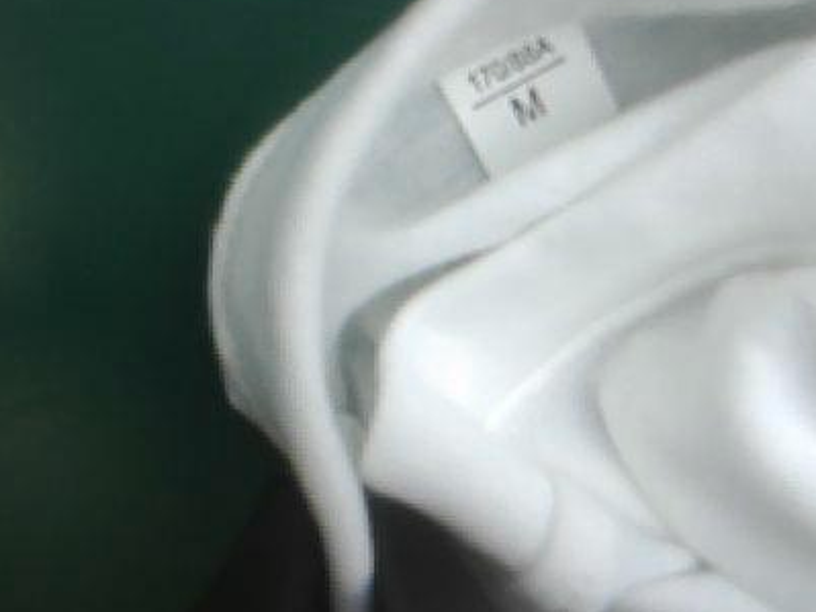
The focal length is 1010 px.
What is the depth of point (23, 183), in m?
0.104
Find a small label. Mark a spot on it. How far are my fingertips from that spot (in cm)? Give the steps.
Where the fingertips would meet: at (346, 545), depth ≈ 12.0 cm
Small label: at (538, 89), depth ≈ 10.2 cm
Ahead = object depth - fingertip depth = 10.2 - 12.0 = -1.8 cm
Right of the fingertips ≈ 1.9 cm
Down from the fingertips ≈ -5.1 cm
Distance = √(ahead² + right² + down²) = √((-1.8)² + 1.9² + (-5.1)²) = 5.7 cm
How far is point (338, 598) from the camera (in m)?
0.097
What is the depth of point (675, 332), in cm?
10.7
